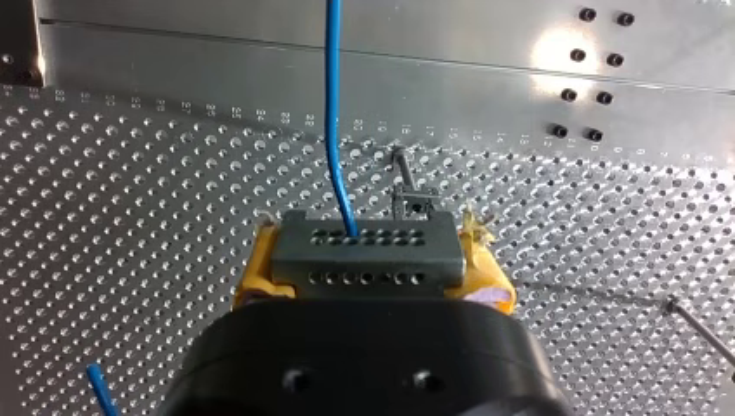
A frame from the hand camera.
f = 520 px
(1) How far away does the surface at [193, 84] sit from the point where this was shot?
[A] 42 cm
[B] 67 cm
Solution: [A] 42 cm
(2) Give me the depth of the surface at [626, 52].
[A] 42 cm
[B] 70 cm
Solution: [A] 42 cm
(3) i need the depth for the surface at [597, 257]
[A] 17 cm
[B] 82 cm
[C] 29 cm
[D] 48 cm
Solution: [D] 48 cm
